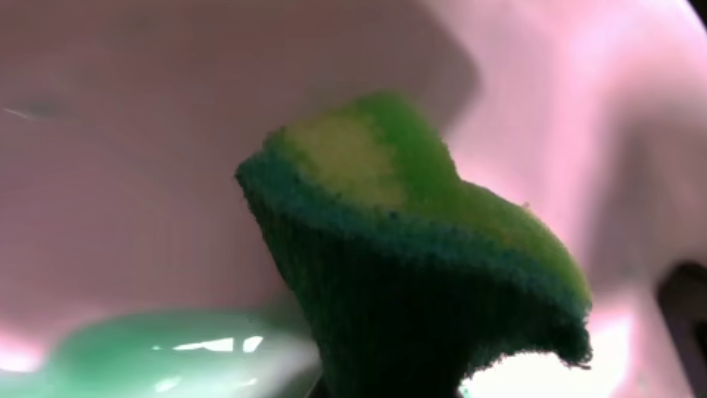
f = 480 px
Question: The surface at (473, 72) — depth in millimeters?
Answer: about 91 millimetres

Question: Is the surface at (548, 53) in excess of 200 millimetres from the lens? Answer yes or no.
Answer: no

Question: depth of the surface at (224, 313)
I need it in millimeters.
Answer: about 95 millimetres

Question: Could you estimate how far the surface at (55, 298) is from the camera in millimeters?
Answer: about 84 millimetres

Question: Say the depth of the surface at (62, 0). I need it in millimeters.
Answer: about 69 millimetres

